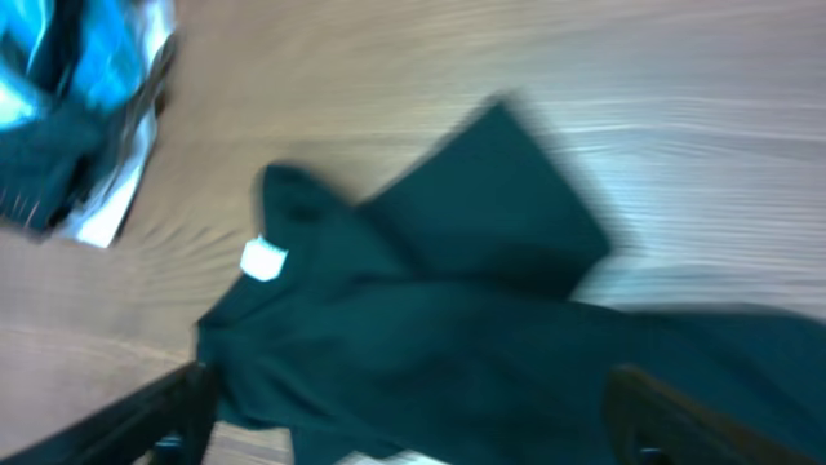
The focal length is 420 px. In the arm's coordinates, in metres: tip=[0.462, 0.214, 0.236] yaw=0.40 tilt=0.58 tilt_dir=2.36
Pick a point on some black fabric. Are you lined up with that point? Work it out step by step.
Black fabric: at (405, 346)
Going straight down, the gripper lands at: (482, 310)
Error right in the picture ≈ -0.056 m
Error up in the picture ≈ -0.028 m
Picture right, in the arm's axes = (cos(yaw), sin(yaw)) = (cos(0.40), sin(0.40)) = (0.921, 0.389)
Picture up, in the arm's axes = (-sin(yaw), cos(yaw)) = (-0.389, 0.921)
Move = error right · picture right + error up · picture up = -0.056 · (0.921, 0.389) + (-0.028) · (-0.389, 0.921) = (-0.041, -0.048) m
New position = tip + move = (0.462, 0.214) + (-0.041, -0.048) = (0.421, 0.166) m
Length of the move = √((-0.041)² + (-0.048)²) = 0.063 m
Lined up (within 0.02 m)? 0.063 ≥ 0.02, so no
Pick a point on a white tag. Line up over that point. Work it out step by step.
White tag: at (262, 258)
Going straight down, the gripper lands at: (482, 310)
Error right in the picture ≈ -0.193 m
Error up in the picture ≈ 0.038 m
Picture right, in the arm's axes = (cos(yaw), sin(yaw)) = (cos(0.40), sin(0.40)) = (0.921, 0.389)
Picture up, in the arm's axes = (-sin(yaw), cos(yaw)) = (-0.389, 0.921)
Move = error right · picture right + error up · picture up = -0.193 · (0.921, 0.389) + 0.038 · (-0.389, 0.921) = (-0.193, -0.040) m
New position = tip + move = (0.462, 0.214) + (-0.193, -0.040) = (0.269, 0.174) m
Length of the move = √((-0.193)² + (-0.040)²) = 0.197 m
Lined up already (within 0.02 m)? 0.197 ≥ 0.02, so no
